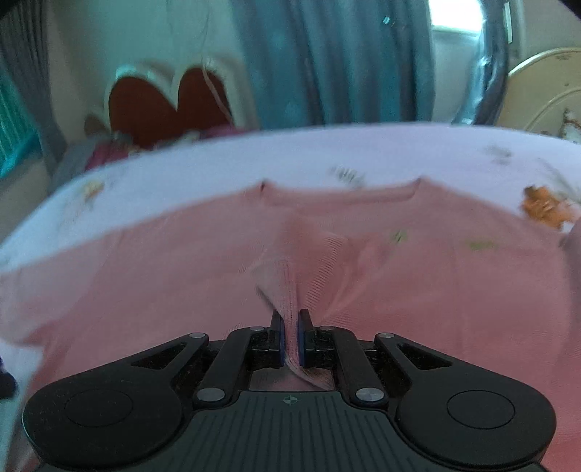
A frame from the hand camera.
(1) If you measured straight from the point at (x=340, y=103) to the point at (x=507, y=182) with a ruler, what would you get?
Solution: Roughly 1.039 m.
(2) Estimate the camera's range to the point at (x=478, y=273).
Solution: Roughly 0.160 m.
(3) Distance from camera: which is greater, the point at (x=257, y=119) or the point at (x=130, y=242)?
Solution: The point at (x=257, y=119).
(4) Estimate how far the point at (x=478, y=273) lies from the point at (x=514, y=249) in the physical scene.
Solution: Roughly 0.054 m.
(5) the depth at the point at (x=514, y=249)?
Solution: Roughly 0.168 m.
